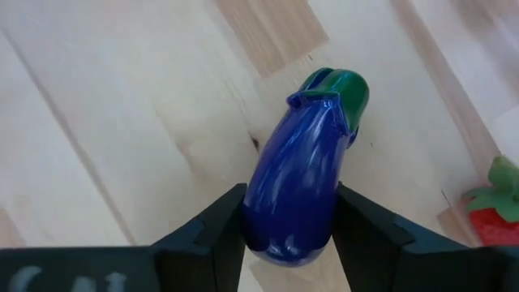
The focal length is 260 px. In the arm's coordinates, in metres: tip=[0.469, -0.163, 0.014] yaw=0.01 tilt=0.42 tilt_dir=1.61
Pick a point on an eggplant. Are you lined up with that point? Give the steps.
Eggplant: at (299, 186)
Spot straight below the gripper: (286, 194)
Error right in the picture: about 0.002 m
Error up in the picture: about 0.006 m
Picture right, in the arm's axes = (cos(yaw), sin(yaw)) = (cos(0.01), sin(0.01)) = (1.000, 0.010)
Picture up, in the arm's axes = (-sin(yaw), cos(yaw)) = (-0.010, 1.000)
Move = error right * picture right + error up * picture up = 0.002 * (1.000, 0.010) + 0.006 * (-0.010, 1.000) = (0.002, 0.006) m
Target = tip + move = (0.469, -0.163) + (0.002, 0.006) = (0.471, -0.157) m
Distance to move = sqrt(0.002^2 + 0.006^2) = 0.006 m
Lined up (within 0.02 m)? 0.006 < 0.02, so yes
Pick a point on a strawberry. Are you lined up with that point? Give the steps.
Strawberry: at (493, 212)
Spot straight below the gripper: (286, 194)
Error right in the picture: about 0.090 m
Error up in the picture: about -0.008 m
Picture right, in the arm's axes = (cos(yaw), sin(yaw)) = (cos(0.01), sin(0.01)) = (1.000, 0.010)
Picture up, in the arm's axes = (-sin(yaw), cos(yaw)) = (-0.010, 1.000)
Move = error right * picture right + error up * picture up = 0.090 * (1.000, 0.010) + (-0.008) * (-0.010, 1.000) = (0.090, -0.007) m
Target = tip + move = (0.469, -0.163) + (0.090, -0.007) = (0.559, -0.170) m
Distance to move = sqrt(0.090^2 + (-0.007)^2) = 0.090 m
Lined up (within 0.02 m)? 0.090 >= 0.02, so no
